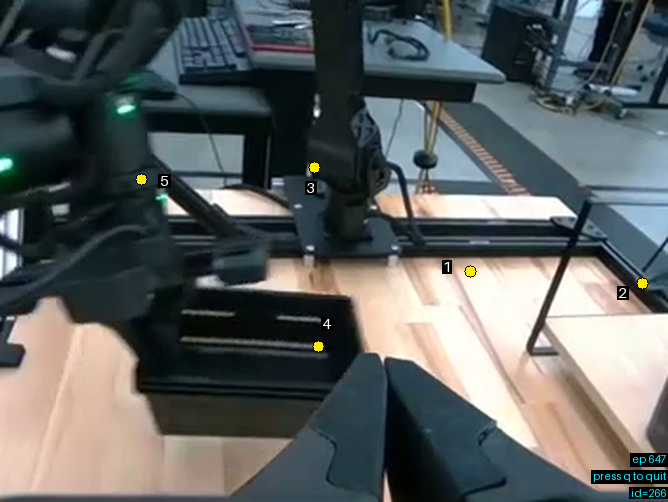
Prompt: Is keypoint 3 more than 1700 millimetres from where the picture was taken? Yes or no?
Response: No.

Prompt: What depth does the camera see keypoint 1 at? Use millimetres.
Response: Approx. 726 millimetres.

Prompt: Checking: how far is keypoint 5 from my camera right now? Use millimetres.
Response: Approx. 331 millimetres.

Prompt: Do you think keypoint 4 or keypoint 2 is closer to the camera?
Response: Keypoint 4.

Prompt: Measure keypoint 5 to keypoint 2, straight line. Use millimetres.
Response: Approx. 630 millimetres.

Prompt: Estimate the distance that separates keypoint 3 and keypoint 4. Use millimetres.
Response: Approx. 288 millimetres.

